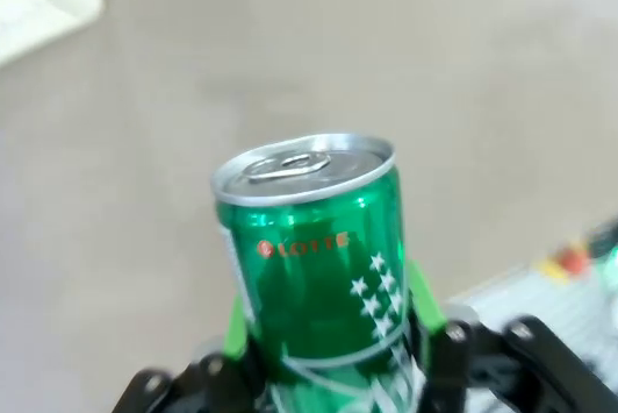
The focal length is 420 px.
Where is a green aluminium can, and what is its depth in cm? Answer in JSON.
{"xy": [309, 206], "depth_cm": 9.4}
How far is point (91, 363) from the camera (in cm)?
32.2
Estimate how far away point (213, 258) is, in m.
0.326
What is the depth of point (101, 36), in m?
0.281
